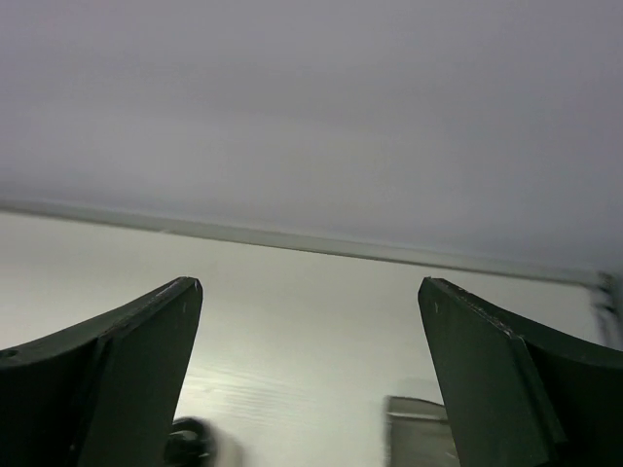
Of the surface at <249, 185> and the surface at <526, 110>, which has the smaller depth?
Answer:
surface at <526, 110>
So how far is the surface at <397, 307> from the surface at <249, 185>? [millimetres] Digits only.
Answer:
262
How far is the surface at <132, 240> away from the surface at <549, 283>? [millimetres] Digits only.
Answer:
619
